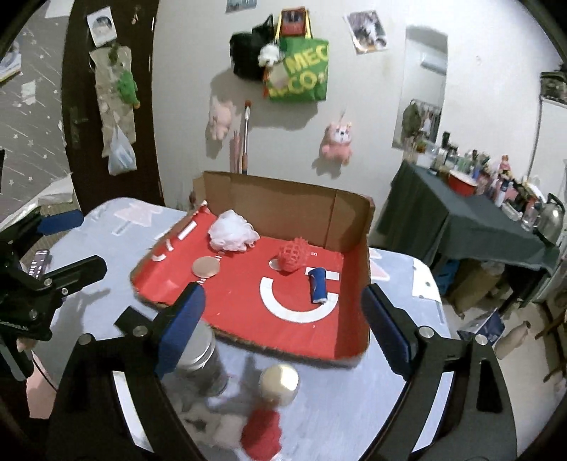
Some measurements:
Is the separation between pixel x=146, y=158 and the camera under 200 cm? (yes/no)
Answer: yes
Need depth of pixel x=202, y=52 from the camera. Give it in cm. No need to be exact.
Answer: I'd estimate 105 cm.
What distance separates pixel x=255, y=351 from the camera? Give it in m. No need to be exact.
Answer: Pixel x=255, y=351 sits about 0.27 m away.
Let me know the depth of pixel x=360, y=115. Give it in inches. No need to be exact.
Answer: Pixel x=360, y=115 sits about 44 in away.
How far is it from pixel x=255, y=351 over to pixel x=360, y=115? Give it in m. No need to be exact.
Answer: The distance is about 1.28 m.
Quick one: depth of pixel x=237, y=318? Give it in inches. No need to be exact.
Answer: It's 12 in away.
